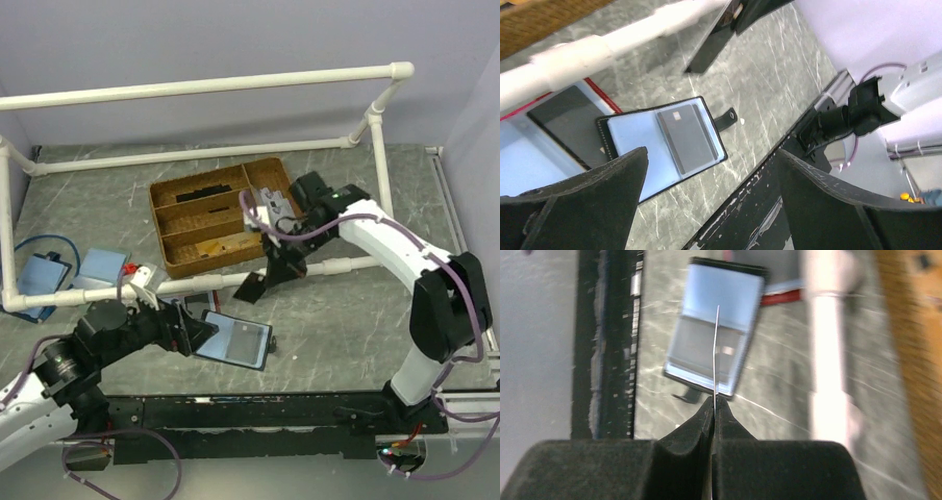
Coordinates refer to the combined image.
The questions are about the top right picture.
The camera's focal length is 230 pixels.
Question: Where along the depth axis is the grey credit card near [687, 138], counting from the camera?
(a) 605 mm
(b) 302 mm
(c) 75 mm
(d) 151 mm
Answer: (b) 302 mm

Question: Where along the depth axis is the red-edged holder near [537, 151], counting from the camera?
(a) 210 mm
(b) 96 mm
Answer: (a) 210 mm

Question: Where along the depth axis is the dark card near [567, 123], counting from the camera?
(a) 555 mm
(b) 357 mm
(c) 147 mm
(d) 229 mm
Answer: (d) 229 mm

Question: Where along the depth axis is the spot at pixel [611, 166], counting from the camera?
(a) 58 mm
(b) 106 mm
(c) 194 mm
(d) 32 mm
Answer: (b) 106 mm

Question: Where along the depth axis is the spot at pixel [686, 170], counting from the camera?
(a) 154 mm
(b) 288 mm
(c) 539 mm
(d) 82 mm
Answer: (b) 288 mm

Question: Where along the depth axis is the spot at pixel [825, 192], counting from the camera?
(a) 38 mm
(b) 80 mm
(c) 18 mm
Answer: (b) 80 mm

